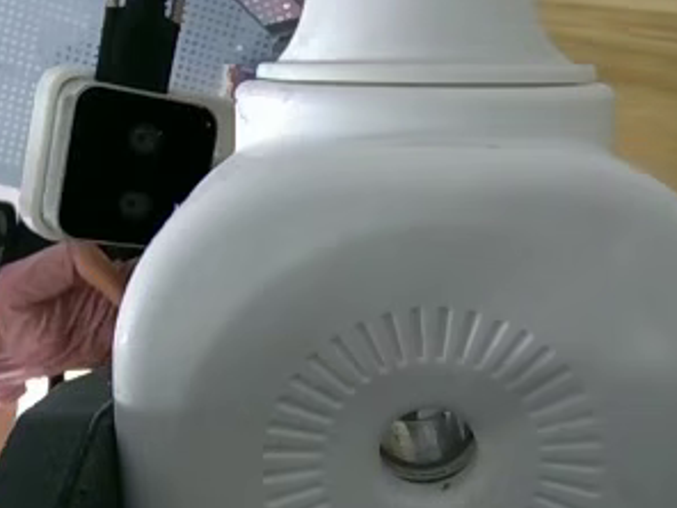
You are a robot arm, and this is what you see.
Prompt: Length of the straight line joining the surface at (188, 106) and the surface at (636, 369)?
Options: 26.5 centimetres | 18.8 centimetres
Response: 18.8 centimetres

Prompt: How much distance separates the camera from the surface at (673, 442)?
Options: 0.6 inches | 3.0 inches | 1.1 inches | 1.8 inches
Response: 3.0 inches

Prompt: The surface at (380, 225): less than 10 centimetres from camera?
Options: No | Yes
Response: Yes

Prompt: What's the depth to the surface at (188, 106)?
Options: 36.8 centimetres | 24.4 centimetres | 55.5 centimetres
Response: 24.4 centimetres

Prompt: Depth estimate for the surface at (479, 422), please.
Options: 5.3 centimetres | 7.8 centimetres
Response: 7.8 centimetres

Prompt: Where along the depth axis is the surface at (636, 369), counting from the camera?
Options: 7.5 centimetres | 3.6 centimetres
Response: 7.5 centimetres

